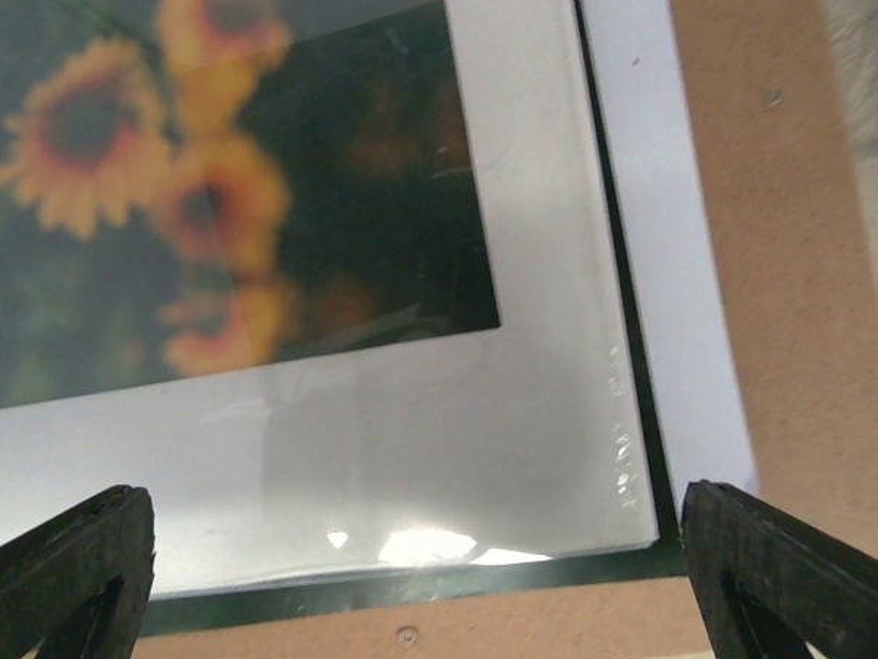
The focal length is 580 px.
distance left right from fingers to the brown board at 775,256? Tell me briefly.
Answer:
Looks like 7.5 cm to the right.
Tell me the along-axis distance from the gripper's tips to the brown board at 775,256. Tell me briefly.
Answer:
Approx. 4.3 cm.
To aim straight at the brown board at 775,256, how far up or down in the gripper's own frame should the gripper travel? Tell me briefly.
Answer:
The brown board at 775,256 is 3.1 cm up.
